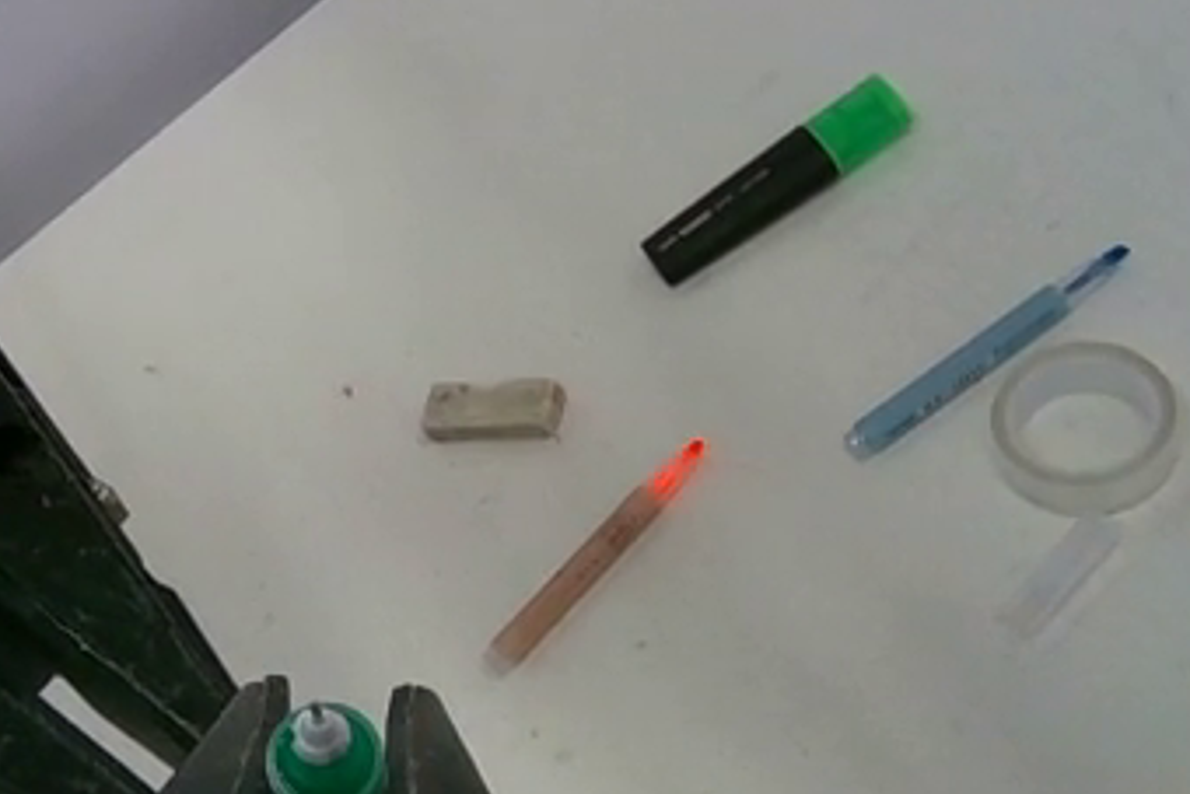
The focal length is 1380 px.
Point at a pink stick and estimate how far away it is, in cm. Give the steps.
Position in the image: (596, 554)
Endpoints: (493, 664), (704, 440)
Apparent span = sqrt((704 - 493)^2 + (664 - 440)^2) = 308 px
Physical span ≈ 10.7 cm
Distance = focal length * physical span / apparent span = 1380 * 10.7 / 308 = 47.9 cm
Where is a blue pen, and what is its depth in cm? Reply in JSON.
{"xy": [988, 351], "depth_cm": 43.8}
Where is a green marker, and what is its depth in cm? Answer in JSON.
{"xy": [782, 176], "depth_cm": 50.3}
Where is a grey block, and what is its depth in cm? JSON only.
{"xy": [491, 410], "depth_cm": 52.3}
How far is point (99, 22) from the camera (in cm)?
73.3
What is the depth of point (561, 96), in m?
0.600
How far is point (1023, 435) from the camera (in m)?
0.423
